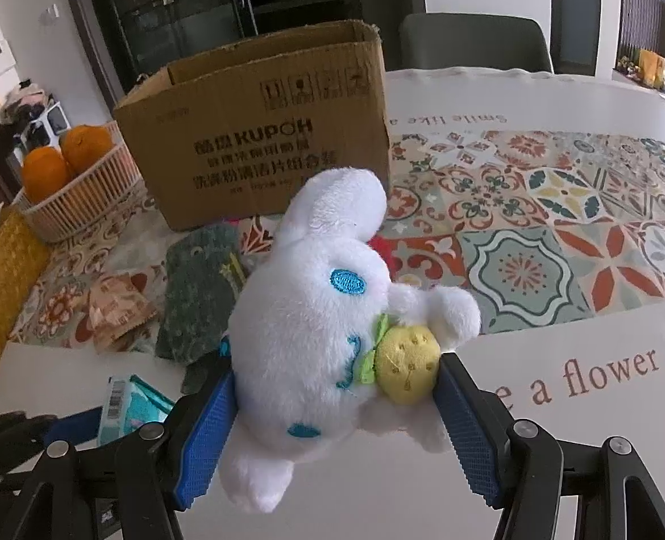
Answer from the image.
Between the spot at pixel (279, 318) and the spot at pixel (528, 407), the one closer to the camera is the spot at pixel (279, 318).
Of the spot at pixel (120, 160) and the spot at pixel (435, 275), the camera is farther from the spot at pixel (120, 160).
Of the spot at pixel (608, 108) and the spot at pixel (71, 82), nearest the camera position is the spot at pixel (608, 108).
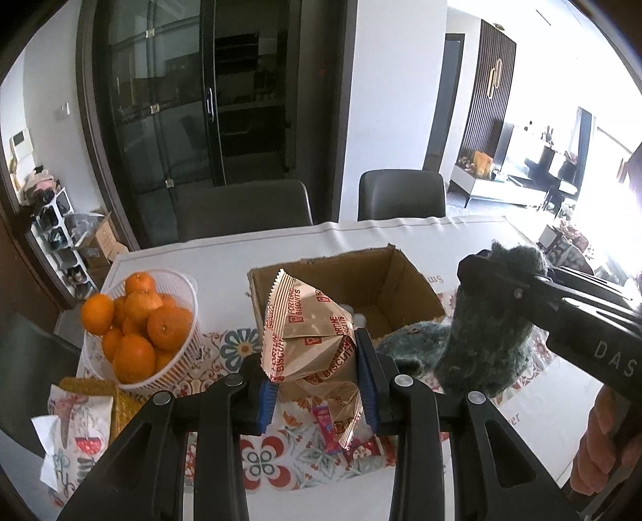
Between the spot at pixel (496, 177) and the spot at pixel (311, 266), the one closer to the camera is the spot at pixel (311, 266).
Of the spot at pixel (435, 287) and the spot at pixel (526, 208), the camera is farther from the spot at pixel (526, 208).
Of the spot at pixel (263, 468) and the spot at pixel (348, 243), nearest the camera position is the spot at pixel (263, 468).
